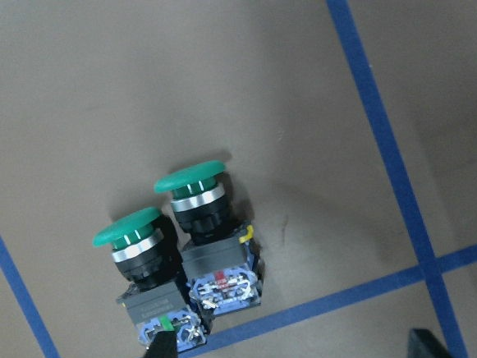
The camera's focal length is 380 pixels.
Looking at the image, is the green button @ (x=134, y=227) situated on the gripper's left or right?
Left, that's it.
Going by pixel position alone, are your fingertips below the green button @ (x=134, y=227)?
Yes.
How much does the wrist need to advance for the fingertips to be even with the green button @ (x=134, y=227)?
I'd say 0.037 m.
